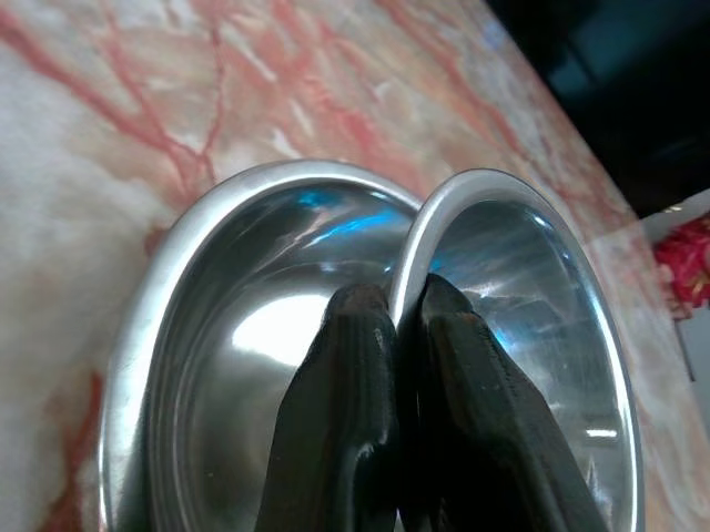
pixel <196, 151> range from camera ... 17 cm
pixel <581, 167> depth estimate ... 66 cm
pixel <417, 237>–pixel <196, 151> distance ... 12 cm
